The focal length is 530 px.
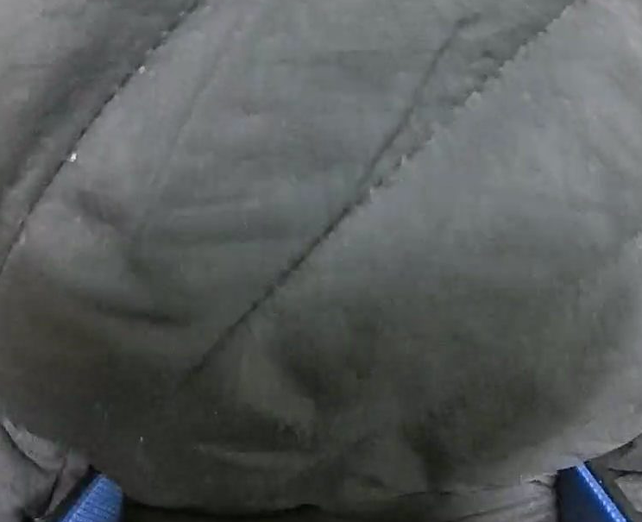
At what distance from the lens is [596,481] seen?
0.087 m

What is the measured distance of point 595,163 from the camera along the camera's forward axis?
6.8cm

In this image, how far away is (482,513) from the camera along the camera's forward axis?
3.71 inches

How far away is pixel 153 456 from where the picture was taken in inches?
3.70

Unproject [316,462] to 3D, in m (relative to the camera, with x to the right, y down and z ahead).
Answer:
(-0.001, 0.036, 0.092)

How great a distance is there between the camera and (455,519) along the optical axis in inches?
3.73

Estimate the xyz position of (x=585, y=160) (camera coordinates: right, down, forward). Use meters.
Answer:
(0.037, -0.015, 0.068)

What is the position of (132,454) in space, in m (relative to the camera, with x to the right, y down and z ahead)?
(-0.037, 0.037, 0.094)

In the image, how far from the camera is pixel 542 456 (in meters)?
0.086

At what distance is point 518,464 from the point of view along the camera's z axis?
87 mm

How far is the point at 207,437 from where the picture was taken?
0.092 metres

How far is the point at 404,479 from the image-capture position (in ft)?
0.301
